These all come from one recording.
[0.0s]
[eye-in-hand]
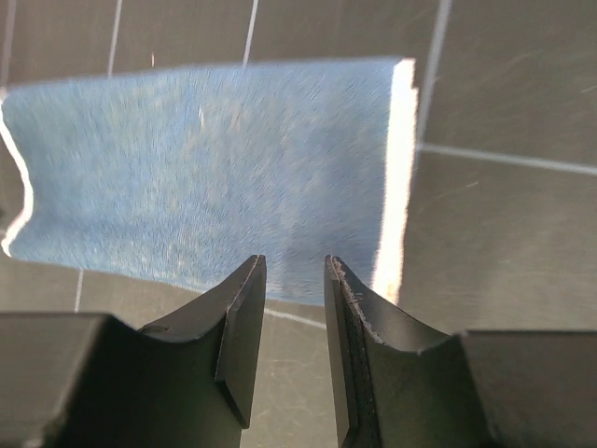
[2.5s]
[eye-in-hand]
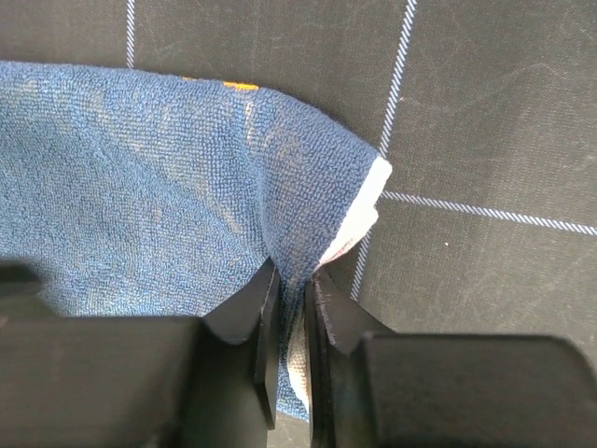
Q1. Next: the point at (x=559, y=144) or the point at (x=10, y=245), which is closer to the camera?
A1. the point at (x=559, y=144)

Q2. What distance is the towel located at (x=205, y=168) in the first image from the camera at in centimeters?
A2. 22.4 cm

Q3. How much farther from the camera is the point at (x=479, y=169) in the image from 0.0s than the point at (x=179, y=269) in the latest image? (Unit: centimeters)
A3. 2.7 cm

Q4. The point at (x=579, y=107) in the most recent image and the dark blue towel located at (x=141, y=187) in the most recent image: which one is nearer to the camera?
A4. the point at (x=579, y=107) in the most recent image

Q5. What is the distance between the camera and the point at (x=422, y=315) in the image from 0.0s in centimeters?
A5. 19.4 cm

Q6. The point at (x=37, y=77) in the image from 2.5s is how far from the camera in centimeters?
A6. 14.3 cm

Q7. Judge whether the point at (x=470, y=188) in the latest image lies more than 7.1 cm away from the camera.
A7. yes

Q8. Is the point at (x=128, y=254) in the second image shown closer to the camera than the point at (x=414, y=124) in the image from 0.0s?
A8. yes

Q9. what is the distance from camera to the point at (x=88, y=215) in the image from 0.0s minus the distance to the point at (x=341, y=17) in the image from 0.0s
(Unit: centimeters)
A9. 5.0 cm

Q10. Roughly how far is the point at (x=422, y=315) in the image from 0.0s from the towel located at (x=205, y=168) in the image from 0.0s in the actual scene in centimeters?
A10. 15.1 cm

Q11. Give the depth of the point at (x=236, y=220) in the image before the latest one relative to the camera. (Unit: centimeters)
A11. 21.8 cm

